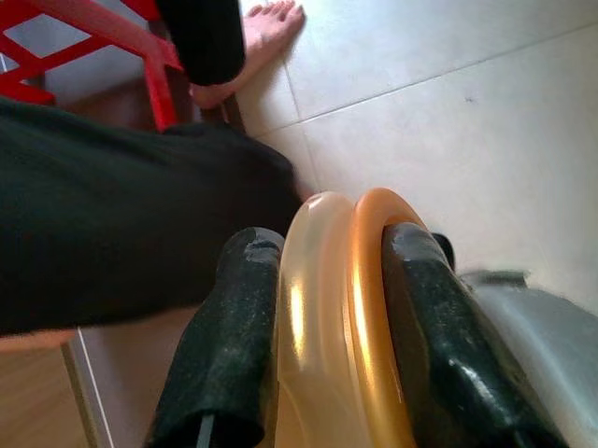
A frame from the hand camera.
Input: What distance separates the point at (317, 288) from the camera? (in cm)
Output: Depth: 7.8 cm.
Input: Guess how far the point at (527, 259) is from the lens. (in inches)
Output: Maybe 23.7 in.
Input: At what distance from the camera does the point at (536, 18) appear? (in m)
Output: 0.586 m.
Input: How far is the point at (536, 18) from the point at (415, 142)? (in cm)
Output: They're about 26.3 cm apart.
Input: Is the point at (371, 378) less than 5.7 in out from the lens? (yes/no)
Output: Yes.
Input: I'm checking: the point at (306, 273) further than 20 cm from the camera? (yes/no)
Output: No.
